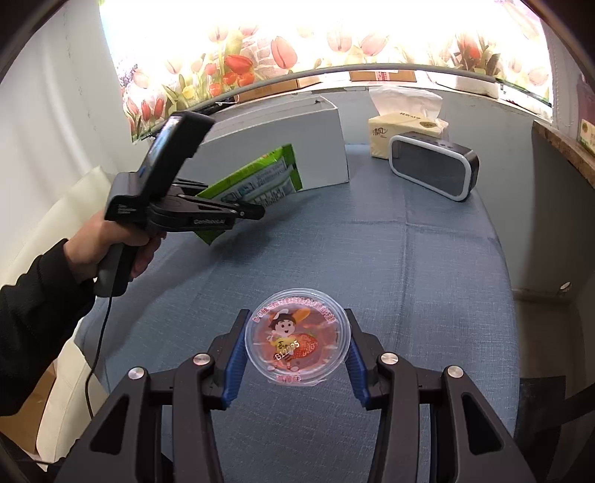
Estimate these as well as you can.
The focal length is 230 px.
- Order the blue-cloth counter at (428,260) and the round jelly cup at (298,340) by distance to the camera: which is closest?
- the round jelly cup
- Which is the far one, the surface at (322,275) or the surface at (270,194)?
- the surface at (270,194)
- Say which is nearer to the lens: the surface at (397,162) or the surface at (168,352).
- the surface at (168,352)
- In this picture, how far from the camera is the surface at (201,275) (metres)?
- 0.26 m
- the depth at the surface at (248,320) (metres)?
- 0.11 m
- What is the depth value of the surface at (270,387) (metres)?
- 0.16 m
